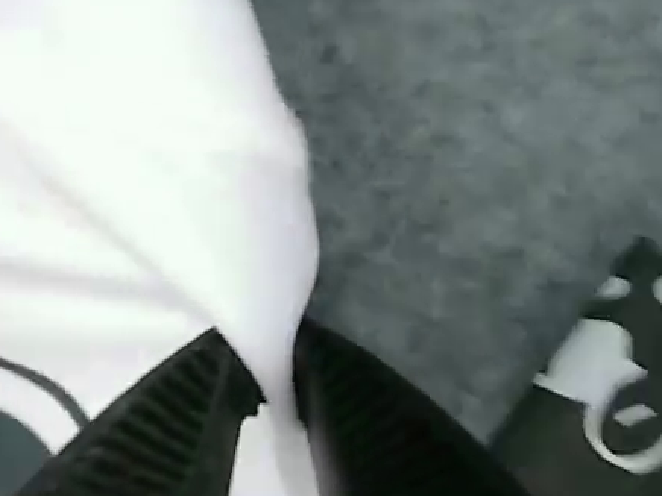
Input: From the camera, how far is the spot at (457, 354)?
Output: 7.1 inches
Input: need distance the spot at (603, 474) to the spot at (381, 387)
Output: 3.7 inches
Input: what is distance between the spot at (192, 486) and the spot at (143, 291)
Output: 2.5 inches
